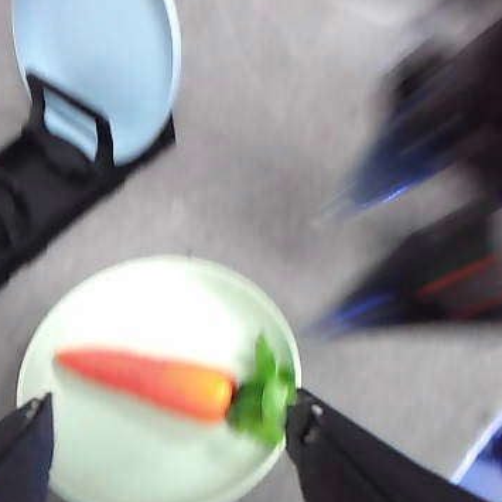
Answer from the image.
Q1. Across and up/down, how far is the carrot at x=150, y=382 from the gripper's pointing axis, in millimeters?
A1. left: 15 / down: 147

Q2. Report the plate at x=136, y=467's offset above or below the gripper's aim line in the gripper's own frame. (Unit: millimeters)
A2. down: 199

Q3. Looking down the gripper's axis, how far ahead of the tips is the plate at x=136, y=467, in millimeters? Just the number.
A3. 249

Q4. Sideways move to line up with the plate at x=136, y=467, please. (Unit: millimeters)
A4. left: 25

